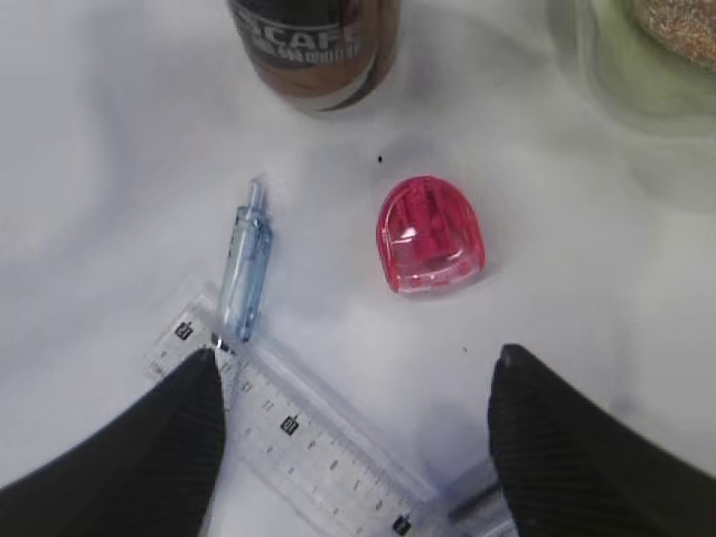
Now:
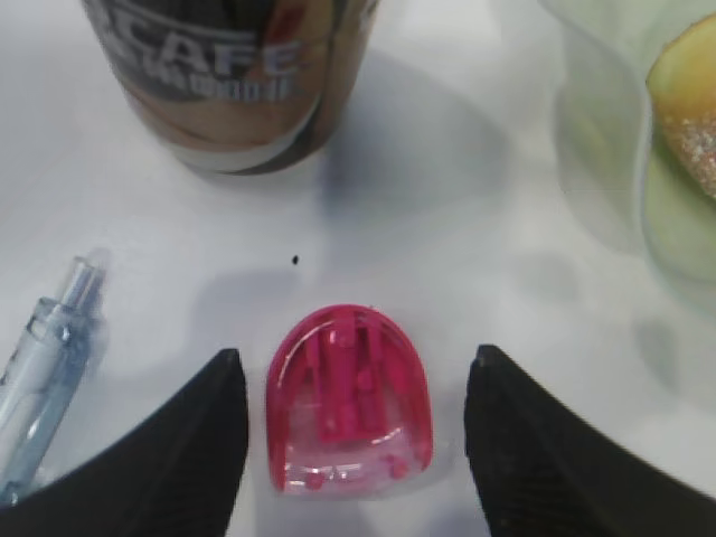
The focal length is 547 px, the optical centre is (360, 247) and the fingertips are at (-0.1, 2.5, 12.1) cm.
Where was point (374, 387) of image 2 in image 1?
[443, 225]
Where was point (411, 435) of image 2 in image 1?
[469, 249]
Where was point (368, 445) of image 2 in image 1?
[445, 260]
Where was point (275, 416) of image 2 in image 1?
[386, 249]
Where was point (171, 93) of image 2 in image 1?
[295, 65]
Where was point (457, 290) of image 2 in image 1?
[490, 155]
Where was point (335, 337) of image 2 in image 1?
[414, 198]
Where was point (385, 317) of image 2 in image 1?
[443, 181]
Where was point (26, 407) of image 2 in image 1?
[246, 267]
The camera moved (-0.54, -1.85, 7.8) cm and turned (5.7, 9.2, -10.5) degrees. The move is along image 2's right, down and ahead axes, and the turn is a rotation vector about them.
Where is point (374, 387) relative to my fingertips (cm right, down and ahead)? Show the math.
Match in image 1: (443, 225)
Lens distortion: small
Corrected for the turn = (443, 225) rotated by (-5.7, -9.2, 10.5) degrees = (353, 287)
Shift in y = 287 - 387 = -100 px
Pixels from centre = 287 - 247 = 40 px
Depth = (focal length * move down - pixels from centre * move ahead) / shift = (547 * (-1.85) - 40 * 7.8) / (-100) = (-1011.95 - 312) / (-100) = -1323.95 / (-100) = 13.2 cm
Right of the camera = (x - centre x) * depth / focal length = (374 - 360) * 13.2 / 547 = 0.3 cm
Down from the camera = (y - centre y) * depth / focal length = (387 - 247) * 13.2 / 547 = 3.4 cm
Offset = (right, down, depth) - fingertips = (0.3, 3.4, 13.2) - (-0.1, 2.5, 12.1) = (0.4, 0.9, 1.1) cm
Between the fingers? maybe
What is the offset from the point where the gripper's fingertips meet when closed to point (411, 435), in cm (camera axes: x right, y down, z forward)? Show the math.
Match in image 1: (469, 249)
Lens distortion: small
Corrected for the turn = (469, 249) rotated by (-5.7, -9.2, 10.5) degrees = (374, 315)
Shift in y = 315 - 435 = -120 px
Pixels from centre = 315 - 247 = 68 px
Depth = (focal length * move down - pixels from centre * move ahead) / shift = (547 * (-1.85) - 68 * 7.8) / (-120) = (-1011.95 - 530.4) / (-120) = -1542.35 / (-120) = 12.9 cm
Right of the camera = (x - centre x) * depth / focal length = (411 - 360) * 12.9 / 547 = 1.2 cm
Down from the camera = (y - centre y) * depth / focal length = (435 - 247) * 12.9 / 547 = 4.4 cm
Offset = (right, down, depth) - fingertips = (1.2, 4.4, 12.9) - (-0.1, 2.5, 12.1) = (1.3, 1.9, 0.8) cm
Between the fingers? no
